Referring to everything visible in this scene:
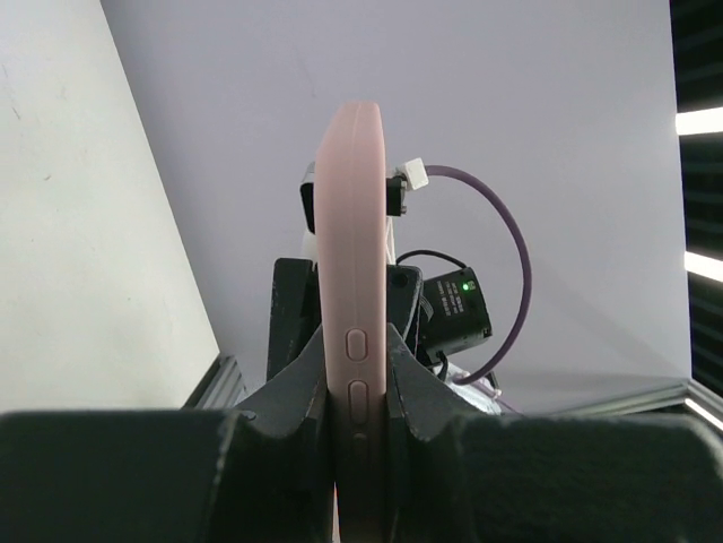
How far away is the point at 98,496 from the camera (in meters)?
0.030

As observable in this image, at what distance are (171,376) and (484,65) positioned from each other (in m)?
0.713

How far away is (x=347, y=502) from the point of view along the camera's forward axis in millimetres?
86

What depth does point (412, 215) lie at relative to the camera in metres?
0.824

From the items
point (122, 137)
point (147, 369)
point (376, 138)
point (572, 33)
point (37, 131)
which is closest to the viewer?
point (376, 138)

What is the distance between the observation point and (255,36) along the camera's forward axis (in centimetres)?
74.3

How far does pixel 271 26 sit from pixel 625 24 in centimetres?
60.2

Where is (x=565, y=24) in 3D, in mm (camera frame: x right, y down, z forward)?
(341, -432, 745)

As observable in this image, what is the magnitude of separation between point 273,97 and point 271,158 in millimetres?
104

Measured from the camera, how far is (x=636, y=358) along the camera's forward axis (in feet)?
2.981

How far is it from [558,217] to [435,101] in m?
0.314

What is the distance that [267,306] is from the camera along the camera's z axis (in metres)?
0.870

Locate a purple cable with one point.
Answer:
(522, 260)

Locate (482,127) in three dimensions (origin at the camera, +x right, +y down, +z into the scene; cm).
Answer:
(21.0, -26.9, 78.5)

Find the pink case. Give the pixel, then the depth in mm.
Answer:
[353,226], 63 mm

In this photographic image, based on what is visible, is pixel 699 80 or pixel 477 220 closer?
pixel 477 220

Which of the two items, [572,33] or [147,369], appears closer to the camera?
[147,369]

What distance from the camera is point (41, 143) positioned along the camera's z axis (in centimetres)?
47.7

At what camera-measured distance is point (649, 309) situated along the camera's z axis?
2.889 feet
